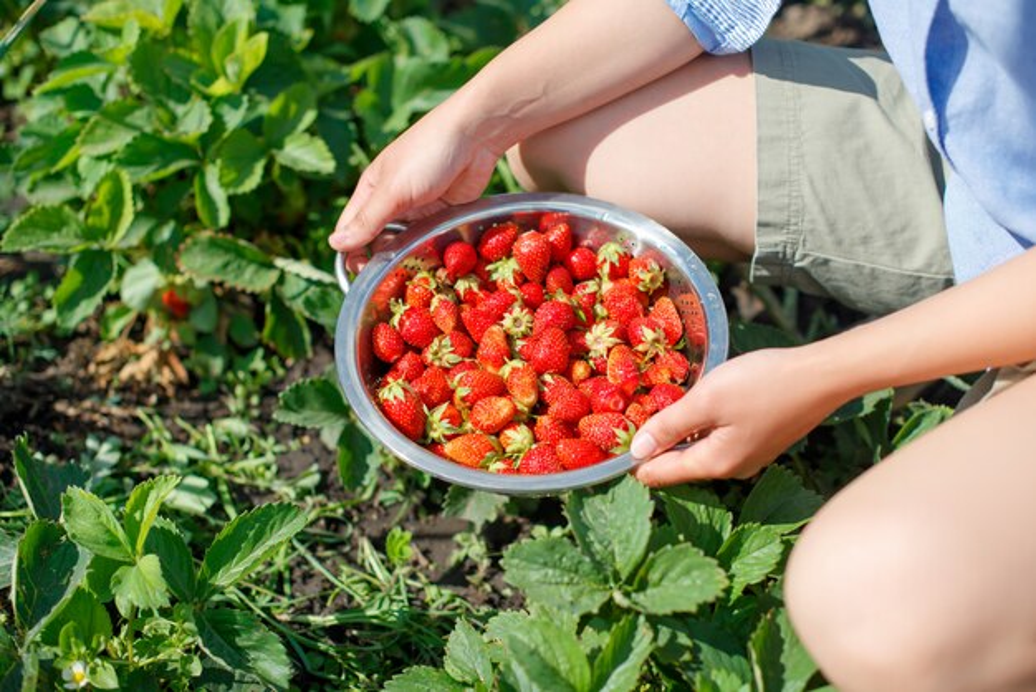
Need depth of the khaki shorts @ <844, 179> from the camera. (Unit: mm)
1193mm.
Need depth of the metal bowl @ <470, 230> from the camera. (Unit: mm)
1252mm.
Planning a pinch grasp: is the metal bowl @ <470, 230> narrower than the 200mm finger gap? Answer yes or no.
No.
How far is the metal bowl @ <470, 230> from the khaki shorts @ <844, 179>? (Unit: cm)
26.5cm.
